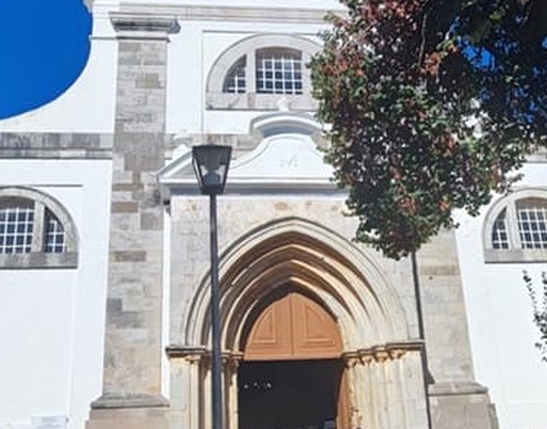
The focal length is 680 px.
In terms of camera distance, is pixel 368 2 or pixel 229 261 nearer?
pixel 368 2

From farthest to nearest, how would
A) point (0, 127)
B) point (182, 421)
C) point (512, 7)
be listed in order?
point (0, 127), point (182, 421), point (512, 7)

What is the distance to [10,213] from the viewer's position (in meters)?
13.2

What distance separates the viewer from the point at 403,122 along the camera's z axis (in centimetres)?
753

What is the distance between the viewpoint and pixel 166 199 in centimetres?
1313

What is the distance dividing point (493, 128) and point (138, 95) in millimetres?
8069

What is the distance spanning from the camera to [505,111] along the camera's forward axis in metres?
8.08

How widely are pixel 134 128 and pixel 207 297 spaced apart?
392 cm

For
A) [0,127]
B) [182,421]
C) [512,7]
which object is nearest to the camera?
[512,7]

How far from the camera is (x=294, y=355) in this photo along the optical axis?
1306 cm

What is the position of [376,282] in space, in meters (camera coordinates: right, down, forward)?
(1.93, 1.28, 12.73)

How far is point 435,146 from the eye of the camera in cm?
755

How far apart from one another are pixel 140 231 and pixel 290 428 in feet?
17.9

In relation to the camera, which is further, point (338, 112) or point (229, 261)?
point (229, 261)

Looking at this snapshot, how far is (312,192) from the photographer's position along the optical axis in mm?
13150

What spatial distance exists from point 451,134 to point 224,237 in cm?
602

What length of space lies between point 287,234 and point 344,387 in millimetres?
3191

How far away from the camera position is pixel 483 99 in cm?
811

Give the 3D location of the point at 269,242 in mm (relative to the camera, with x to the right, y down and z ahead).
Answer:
(-67, 523, 12899)

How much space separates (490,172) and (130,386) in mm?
7298

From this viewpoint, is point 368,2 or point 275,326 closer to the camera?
point 368,2

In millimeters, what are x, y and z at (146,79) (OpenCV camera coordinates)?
(-2665, -2836, 14263)

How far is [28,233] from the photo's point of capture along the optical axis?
42.7 feet
